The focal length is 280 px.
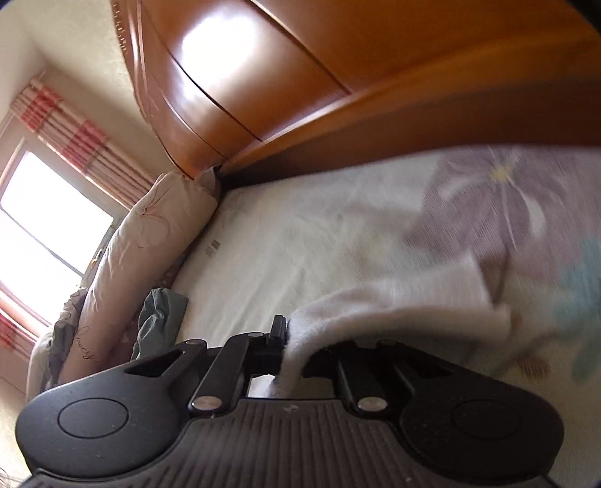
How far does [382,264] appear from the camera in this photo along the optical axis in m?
0.166

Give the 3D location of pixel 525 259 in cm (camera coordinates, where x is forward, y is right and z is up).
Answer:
(9.1, 10.3, -0.1)

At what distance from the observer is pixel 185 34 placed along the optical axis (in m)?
0.261

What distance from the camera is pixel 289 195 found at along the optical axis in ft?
1.233

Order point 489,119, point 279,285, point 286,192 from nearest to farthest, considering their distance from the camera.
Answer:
1. point 489,119
2. point 279,285
3. point 286,192

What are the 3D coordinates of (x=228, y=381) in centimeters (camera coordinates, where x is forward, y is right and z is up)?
(6.5, -1.6, -3.1)

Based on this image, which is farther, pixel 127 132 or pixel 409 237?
pixel 127 132

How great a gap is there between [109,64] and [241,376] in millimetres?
1584

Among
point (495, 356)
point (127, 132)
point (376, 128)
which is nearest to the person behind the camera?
point (495, 356)

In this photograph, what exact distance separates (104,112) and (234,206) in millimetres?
2109

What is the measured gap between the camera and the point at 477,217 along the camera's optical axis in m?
0.124

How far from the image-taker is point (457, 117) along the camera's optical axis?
14.2 centimetres

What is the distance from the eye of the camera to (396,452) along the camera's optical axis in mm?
42

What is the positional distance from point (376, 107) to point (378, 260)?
0.115 metres

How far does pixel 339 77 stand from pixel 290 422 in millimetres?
231

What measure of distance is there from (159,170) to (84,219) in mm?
831

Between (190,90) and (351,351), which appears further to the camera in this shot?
(190,90)

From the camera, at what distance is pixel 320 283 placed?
0.679 feet

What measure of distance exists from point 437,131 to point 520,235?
105 millimetres

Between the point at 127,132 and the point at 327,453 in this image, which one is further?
the point at 127,132

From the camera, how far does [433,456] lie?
3.8 centimetres

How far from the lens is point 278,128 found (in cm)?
34.6

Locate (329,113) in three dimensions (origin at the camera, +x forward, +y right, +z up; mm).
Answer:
(221, 34, 127)
